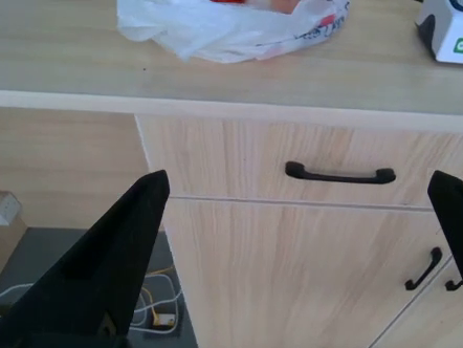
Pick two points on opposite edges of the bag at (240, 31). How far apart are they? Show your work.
True span ≈ 25.2 cm
Edges: (120, 31), (334, 31)
Span in the image = 334 − 120 = 214 px
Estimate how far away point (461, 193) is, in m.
0.117
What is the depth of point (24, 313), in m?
0.069
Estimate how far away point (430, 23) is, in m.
0.446
